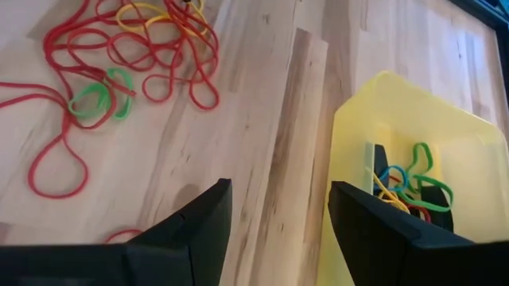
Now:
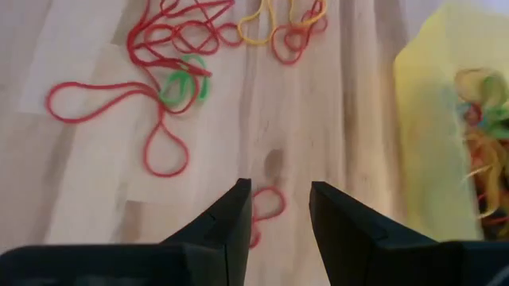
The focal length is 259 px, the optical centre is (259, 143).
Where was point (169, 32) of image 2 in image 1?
[102, 40]
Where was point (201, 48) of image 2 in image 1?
[134, 63]
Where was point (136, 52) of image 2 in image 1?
[54, 52]
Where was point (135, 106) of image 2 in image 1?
[36, 112]
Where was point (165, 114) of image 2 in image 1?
[71, 127]
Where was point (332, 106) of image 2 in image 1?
[263, 148]
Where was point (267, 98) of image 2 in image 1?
[195, 128]
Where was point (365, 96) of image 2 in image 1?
[299, 142]
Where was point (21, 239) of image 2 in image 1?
out of view
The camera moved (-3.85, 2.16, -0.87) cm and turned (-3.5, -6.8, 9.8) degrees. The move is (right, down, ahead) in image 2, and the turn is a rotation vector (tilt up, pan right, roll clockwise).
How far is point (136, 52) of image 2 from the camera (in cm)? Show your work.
Same point in image 1: (54, 52)
Lens distortion: small
With the camera's turn undone = (54, 52) rotated by (3.5, 6.8, -9.8) degrees = (84, 74)
Parallax in x = 84 − 136 = -52 px
Pixels from centre = 84 − 259 = -175 px
Depth = (focal length × move right − pixels from centre × move ahead) / parallax = (259 × (-3.85) − (-175) × (-0.87)) / (-52) = (-997.15 − 152.25) / (-52) = -1149.4 / (-52) = 22.1 cm
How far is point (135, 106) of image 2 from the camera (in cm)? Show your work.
Same point in image 1: (36, 112)
Lens distortion: small
With the camera's turn undone = (36, 112) rotated by (3.5, 6.8, -9.8) degrees = (81, 132)
Parallax in x = 81 − 135 = -54 px
Pixels from centre = 81 − 259 = -178 px
Depth = (focal length × move right − pixels from centre × move ahead) / parallax = (259 × (-3.85) − (-178) × (-0.87)) / (-54) = (-997.15 − 154.86) / (-54) = -1152.01 / (-54) = 21.3 cm
